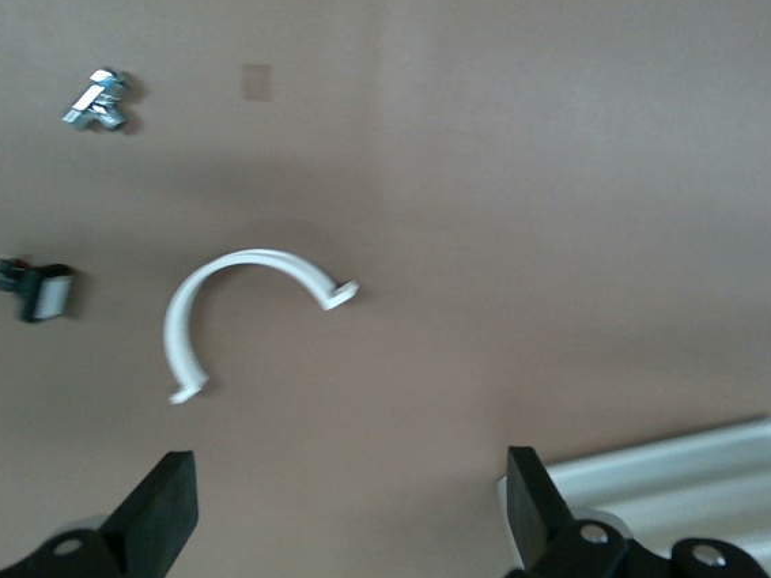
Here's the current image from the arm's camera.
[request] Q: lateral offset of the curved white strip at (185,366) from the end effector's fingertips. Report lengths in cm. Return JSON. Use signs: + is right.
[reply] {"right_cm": -17.5}
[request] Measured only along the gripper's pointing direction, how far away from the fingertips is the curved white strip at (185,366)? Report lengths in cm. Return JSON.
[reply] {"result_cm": 31.2}
